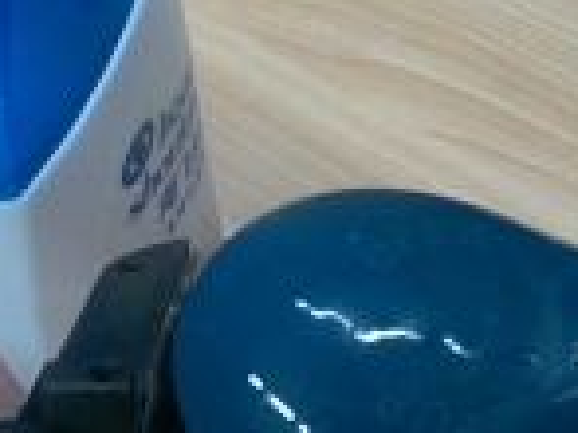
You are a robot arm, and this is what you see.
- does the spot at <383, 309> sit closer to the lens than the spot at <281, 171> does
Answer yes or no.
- Yes
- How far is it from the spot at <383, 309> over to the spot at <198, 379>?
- They're about 1.7 cm apart.
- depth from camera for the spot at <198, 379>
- I'd estimate 7.2 cm.
